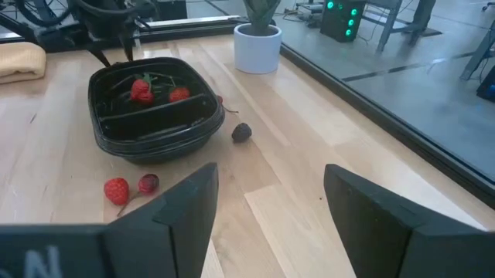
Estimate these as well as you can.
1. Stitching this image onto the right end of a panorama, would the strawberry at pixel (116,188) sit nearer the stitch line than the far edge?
yes
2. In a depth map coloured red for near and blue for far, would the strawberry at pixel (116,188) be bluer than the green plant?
no
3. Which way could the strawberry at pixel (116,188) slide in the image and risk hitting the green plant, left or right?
right
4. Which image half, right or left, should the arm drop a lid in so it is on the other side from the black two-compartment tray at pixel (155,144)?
right
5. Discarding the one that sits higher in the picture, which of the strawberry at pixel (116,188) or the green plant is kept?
the strawberry
